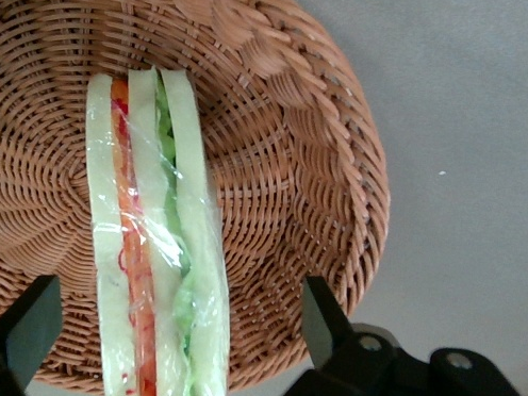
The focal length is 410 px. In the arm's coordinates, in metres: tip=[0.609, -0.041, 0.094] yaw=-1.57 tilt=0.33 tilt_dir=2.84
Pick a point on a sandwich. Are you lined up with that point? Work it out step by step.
Sandwich: at (162, 279)
Where the gripper would land: (185, 281)
Error right in the picture ≈ -0.009 m
Error up in the picture ≈ 0.001 m
Picture right, in the arm's axes = (cos(yaw), sin(yaw)) = (cos(-1.57), sin(-1.57)) = (0.001, -1.000)
Picture up, in the arm's axes = (-sin(yaw), cos(yaw)) = (1.000, 0.001)
Move = error right × picture right + error up × picture up = -0.009 × (0.001, -1.000) + 0.001 × (1.000, 0.001) = (0.001, 0.009) m
Target = tip + move = (0.609, -0.041) + (0.001, 0.009) = (0.610, -0.032) m
Distance to move = √(0.001² + 0.009²) = 0.009 m
Lined up (within 0.02 m)? 0.009 < 0.02, so yes
